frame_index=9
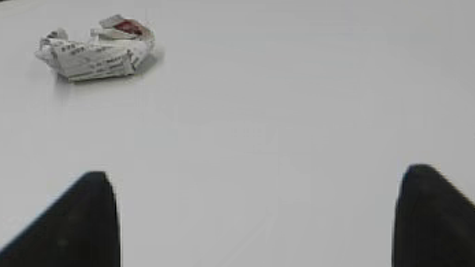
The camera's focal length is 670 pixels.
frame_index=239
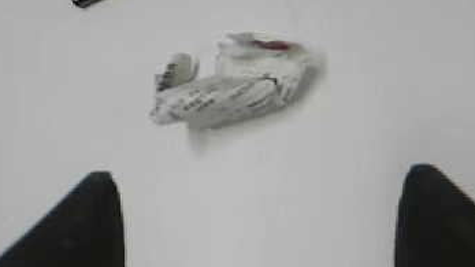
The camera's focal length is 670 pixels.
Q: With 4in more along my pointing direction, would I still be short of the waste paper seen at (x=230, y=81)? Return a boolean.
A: True
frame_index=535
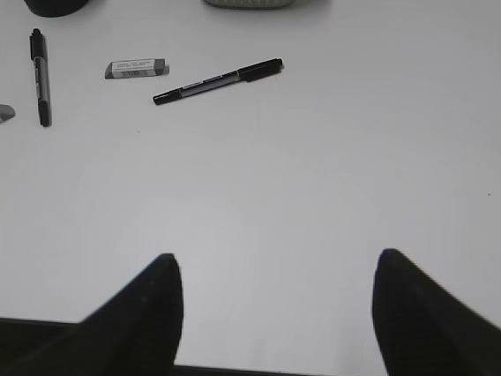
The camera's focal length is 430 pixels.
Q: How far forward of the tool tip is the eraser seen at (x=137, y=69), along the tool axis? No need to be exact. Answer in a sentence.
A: The forward offset of the eraser seen at (x=137, y=69) from the gripper's fingertips along the tool axis is 14in.
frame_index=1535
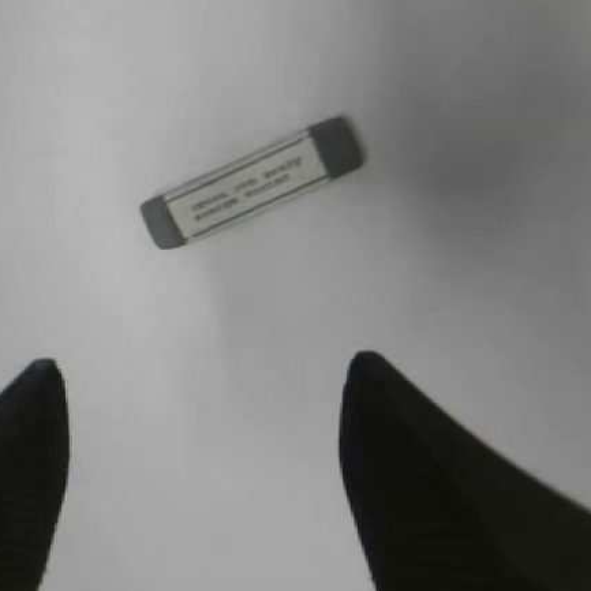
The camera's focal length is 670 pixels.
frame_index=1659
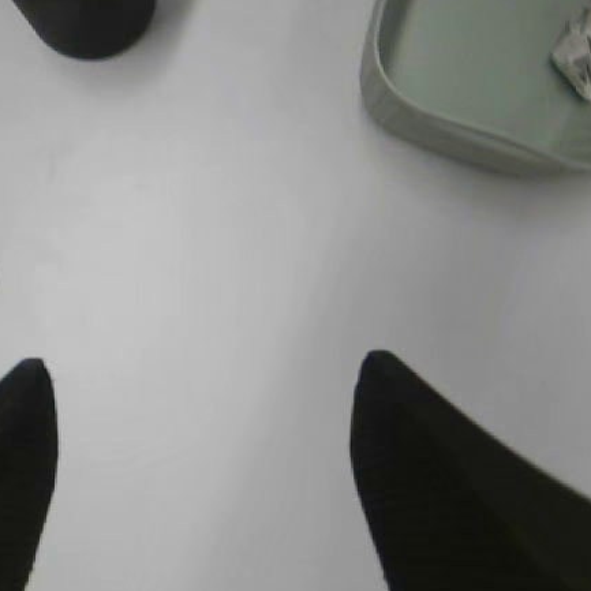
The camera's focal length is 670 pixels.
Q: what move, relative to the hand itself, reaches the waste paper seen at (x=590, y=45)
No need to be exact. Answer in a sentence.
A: To land the fingertips on the waste paper seen at (x=590, y=45), translate the gripper 9in to the right, 1in up and 11in forward.
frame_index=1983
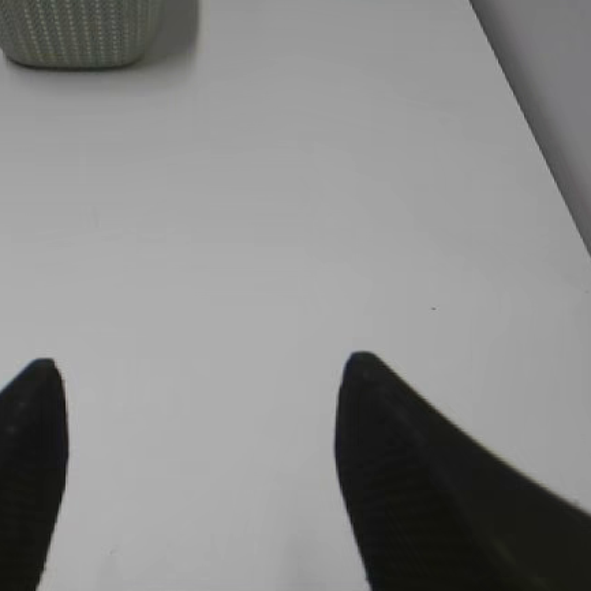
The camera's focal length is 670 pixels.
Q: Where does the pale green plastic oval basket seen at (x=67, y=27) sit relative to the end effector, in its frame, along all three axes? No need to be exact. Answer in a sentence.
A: In gripper coordinates, the offset from the fingertips to the pale green plastic oval basket seen at (x=67, y=27) is 4in to the left, 1in up and 17in forward.
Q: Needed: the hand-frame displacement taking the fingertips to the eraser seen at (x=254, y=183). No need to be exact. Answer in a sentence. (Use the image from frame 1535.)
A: The fingertips will meet the eraser seen at (x=254, y=183) after a gripper-frame move of 1in to the right, 1in up and 3in forward.
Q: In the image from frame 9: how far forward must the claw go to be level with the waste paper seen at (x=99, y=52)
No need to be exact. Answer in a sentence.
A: Looking down the gripper's axis, the fingertips are behind the waste paper seen at (x=99, y=52) by 11in.
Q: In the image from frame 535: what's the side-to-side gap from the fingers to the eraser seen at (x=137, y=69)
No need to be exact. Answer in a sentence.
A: The TCP must translate sideways to align with the eraser seen at (x=137, y=69), by 6in to the left.
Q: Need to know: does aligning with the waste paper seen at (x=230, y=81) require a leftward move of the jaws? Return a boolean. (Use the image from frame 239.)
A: True
